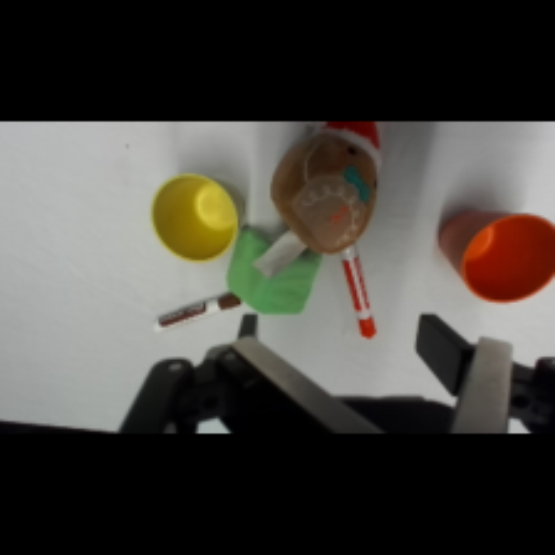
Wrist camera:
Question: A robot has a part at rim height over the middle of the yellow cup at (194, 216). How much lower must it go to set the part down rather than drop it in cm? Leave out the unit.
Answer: 7.4

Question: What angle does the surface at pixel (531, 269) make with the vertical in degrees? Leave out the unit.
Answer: 20

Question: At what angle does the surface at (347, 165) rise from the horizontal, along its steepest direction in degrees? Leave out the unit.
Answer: 35

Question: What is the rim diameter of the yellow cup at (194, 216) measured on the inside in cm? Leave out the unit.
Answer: 7.2

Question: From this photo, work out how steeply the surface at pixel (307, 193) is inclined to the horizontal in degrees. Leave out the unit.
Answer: 13

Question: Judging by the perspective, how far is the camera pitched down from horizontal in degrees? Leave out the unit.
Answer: 69

